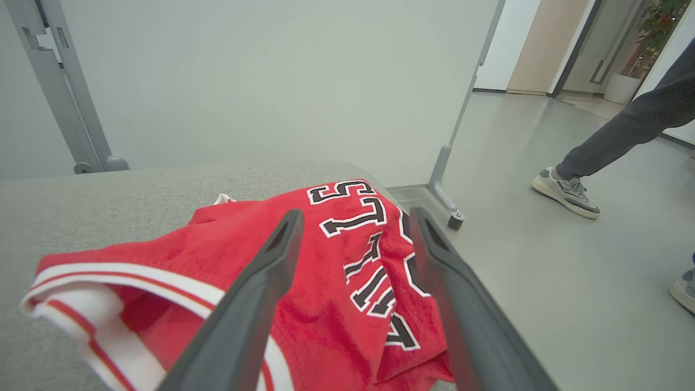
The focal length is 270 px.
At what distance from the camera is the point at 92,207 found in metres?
0.28

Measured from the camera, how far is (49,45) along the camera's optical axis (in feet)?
1.49

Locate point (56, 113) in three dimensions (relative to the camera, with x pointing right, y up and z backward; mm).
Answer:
(-575, 159, -507)

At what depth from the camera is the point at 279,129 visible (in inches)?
27.41

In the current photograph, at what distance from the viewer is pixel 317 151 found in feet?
2.53

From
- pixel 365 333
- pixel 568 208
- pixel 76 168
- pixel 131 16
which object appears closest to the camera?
pixel 365 333

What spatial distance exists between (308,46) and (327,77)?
0.272ft

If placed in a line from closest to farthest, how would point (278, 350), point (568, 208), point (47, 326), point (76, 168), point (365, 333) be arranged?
point (278, 350) < point (365, 333) < point (47, 326) < point (76, 168) < point (568, 208)

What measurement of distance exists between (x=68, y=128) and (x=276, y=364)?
2.331 feet

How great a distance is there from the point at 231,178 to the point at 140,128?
0.40 m

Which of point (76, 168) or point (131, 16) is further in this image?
point (76, 168)

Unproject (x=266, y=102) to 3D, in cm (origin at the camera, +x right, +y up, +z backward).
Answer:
(-19.2, 21.9, -64.8)

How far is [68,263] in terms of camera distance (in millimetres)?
118

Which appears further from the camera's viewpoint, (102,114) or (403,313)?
(102,114)

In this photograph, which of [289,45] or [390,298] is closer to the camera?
[390,298]

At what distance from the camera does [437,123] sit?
34.02 inches

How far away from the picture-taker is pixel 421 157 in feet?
3.04

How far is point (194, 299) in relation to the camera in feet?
0.40

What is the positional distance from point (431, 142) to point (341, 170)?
56.6 centimetres

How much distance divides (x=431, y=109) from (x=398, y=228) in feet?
2.33

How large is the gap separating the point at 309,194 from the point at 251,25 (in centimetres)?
52.7

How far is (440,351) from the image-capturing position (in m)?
0.16

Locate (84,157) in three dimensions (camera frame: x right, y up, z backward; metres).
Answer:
(-0.572, 0.078, -0.570)
